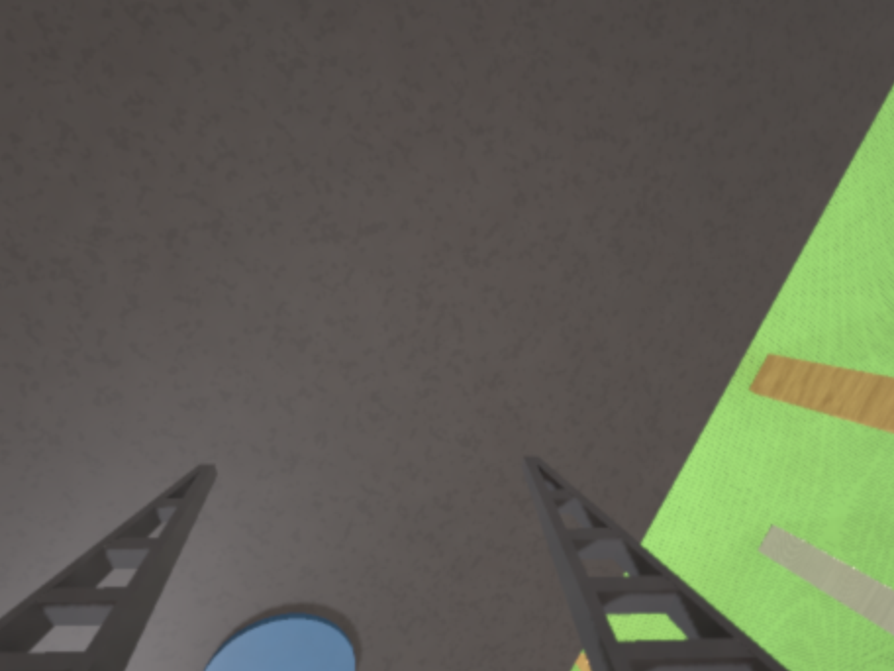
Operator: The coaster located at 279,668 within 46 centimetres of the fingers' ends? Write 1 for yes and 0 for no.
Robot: 1
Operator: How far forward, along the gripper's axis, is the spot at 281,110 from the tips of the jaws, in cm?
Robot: 13.0 centimetres.
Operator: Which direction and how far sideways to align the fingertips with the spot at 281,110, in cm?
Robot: 4.6 centimetres to the left.
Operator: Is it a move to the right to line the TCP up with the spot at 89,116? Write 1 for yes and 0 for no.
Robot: 0
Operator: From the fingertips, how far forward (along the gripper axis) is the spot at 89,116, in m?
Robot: 0.108 metres.
